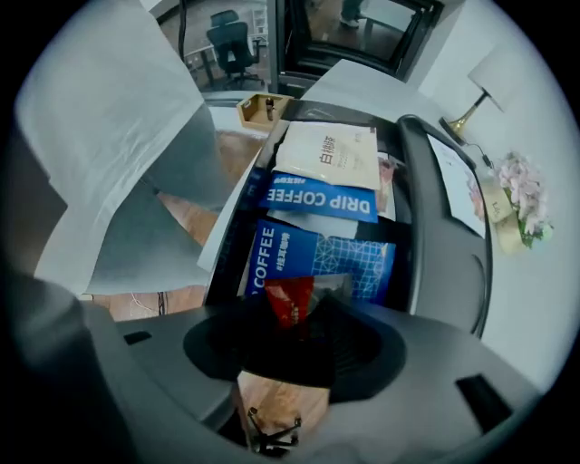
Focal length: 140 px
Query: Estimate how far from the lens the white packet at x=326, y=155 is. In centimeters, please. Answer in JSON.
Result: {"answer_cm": 11.7}
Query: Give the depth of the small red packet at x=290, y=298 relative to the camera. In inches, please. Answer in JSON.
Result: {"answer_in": 3.3}
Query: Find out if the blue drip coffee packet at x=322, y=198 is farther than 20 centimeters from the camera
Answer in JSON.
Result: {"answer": false}
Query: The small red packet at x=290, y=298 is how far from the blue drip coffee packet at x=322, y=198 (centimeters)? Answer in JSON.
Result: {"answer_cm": 8.0}
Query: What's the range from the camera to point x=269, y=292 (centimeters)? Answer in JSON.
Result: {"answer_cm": 9.4}
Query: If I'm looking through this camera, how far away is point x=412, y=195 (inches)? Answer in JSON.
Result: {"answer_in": 3.2}
